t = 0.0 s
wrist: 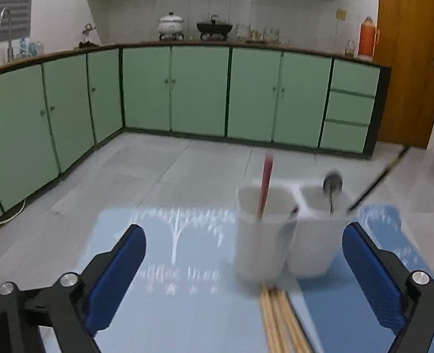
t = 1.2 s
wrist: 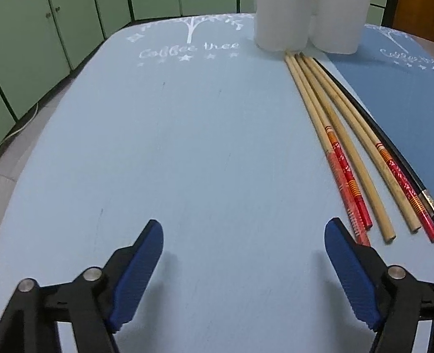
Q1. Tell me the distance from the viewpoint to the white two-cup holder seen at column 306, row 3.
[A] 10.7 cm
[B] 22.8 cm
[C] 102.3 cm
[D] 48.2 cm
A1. B

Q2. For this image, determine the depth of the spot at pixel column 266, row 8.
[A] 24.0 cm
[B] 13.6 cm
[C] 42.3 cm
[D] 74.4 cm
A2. A

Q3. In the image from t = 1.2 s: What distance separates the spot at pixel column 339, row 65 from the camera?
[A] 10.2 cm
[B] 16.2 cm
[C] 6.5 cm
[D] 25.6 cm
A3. D

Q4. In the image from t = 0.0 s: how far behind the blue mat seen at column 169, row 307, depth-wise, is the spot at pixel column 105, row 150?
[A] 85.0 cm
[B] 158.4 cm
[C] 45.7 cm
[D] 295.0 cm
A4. B

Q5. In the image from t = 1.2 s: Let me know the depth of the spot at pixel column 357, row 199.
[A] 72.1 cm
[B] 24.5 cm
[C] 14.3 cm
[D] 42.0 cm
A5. C

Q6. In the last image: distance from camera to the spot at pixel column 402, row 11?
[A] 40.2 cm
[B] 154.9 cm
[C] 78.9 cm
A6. B

